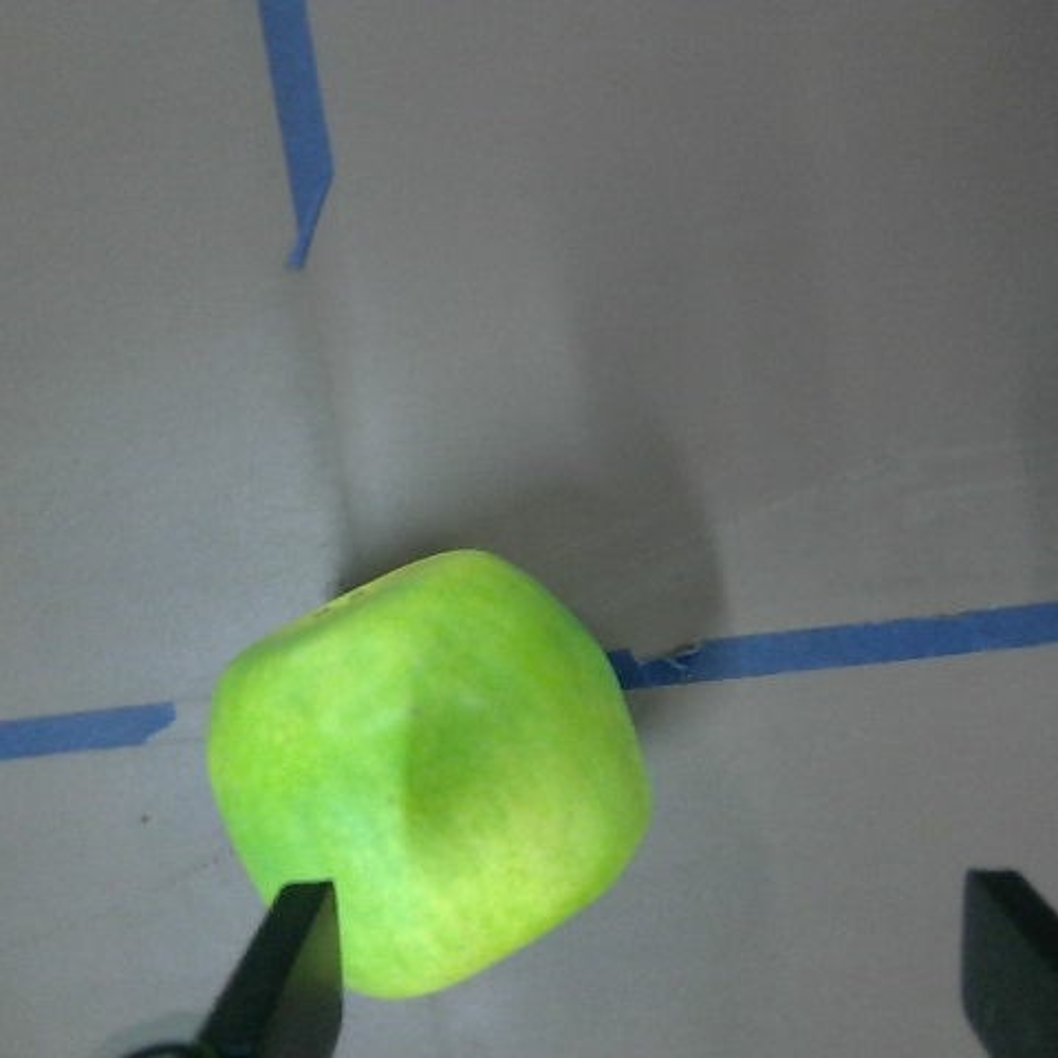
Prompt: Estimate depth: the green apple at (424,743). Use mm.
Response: 171 millimeters.

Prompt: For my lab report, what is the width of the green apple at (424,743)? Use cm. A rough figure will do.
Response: 7 centimeters.

